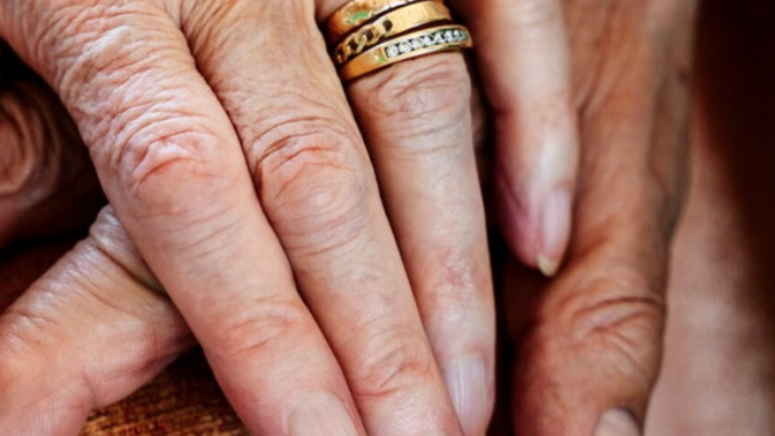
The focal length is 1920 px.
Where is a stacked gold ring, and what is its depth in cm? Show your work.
Pixel: (391, 29)
Endpoints: (329, 41), (449, 15)
Span in pixels = √((449 − 329)² + (41 − 15)²) = 123 px
Actual span ≈ 2.0 cm
Distance from the camera = focal length × actual span / span in pixels = 1920 × 2.0 / 123 = 31.2 cm
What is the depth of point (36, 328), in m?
0.284
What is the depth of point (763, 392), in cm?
34.8
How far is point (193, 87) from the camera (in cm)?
29.5
